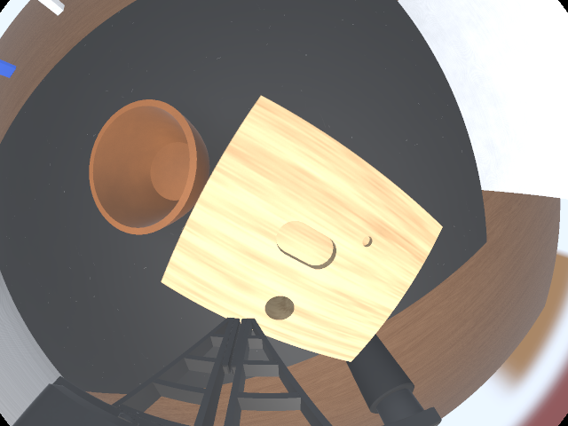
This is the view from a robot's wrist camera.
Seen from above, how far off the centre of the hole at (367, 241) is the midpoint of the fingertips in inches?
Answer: 3.2 in
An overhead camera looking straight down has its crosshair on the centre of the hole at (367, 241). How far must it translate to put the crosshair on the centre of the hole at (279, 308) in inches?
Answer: 2.9 in
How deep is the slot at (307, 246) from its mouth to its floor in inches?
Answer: 0.3 in
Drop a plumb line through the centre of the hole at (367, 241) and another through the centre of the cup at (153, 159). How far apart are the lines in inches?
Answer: 6.3 in
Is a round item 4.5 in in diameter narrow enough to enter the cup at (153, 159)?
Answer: no
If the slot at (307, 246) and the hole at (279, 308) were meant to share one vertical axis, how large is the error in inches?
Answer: 1.9 in
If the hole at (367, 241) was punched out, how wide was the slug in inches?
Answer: 0.3 in
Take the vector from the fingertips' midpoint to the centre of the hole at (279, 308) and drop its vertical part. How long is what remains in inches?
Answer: 1.2 in
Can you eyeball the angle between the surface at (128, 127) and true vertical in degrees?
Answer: 3°
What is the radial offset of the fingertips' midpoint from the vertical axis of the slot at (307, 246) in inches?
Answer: 1.7 in
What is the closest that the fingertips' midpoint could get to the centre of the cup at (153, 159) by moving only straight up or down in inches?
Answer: 4.1 in
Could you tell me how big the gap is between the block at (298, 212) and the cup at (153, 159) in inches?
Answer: 0.2 in
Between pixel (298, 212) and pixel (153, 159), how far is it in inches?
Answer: 6.0 in
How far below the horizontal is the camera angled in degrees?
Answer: 81°
